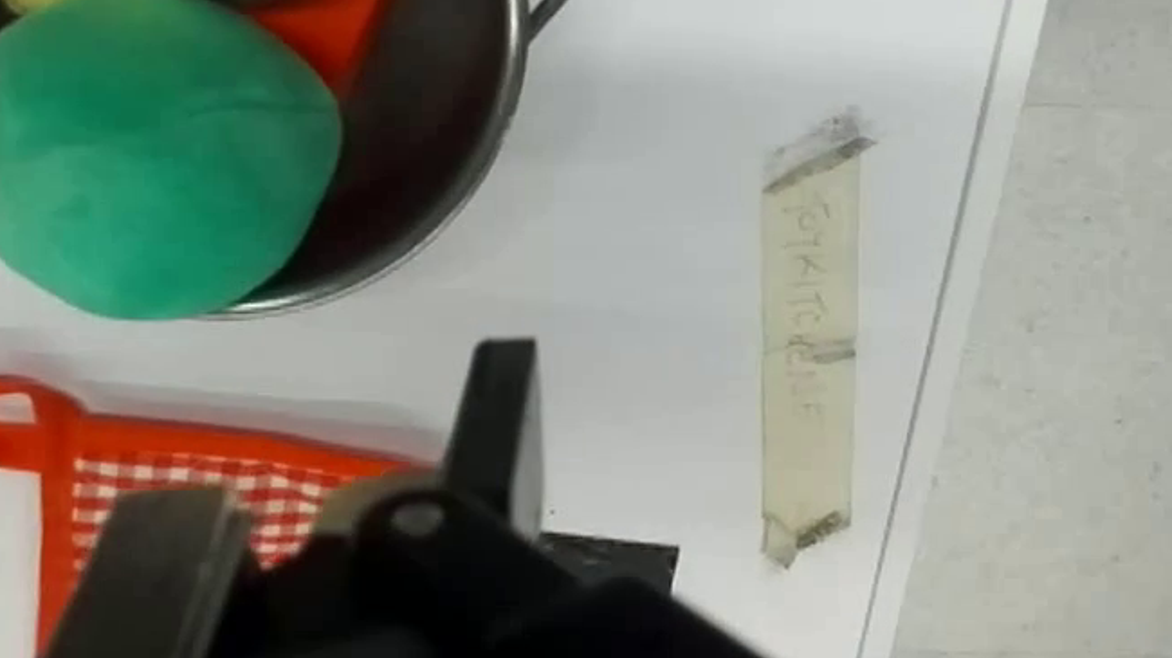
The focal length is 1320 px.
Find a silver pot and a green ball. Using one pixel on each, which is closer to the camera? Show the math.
Silver pot: at (431, 103), depth: about 28.3 cm
Green ball: at (152, 121), depth: about 22.1 cm
Comparison: 22.1 < 28.3
Closer to the camera: green ball
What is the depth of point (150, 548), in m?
0.108
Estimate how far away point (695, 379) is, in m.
0.340
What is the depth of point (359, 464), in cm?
32.7
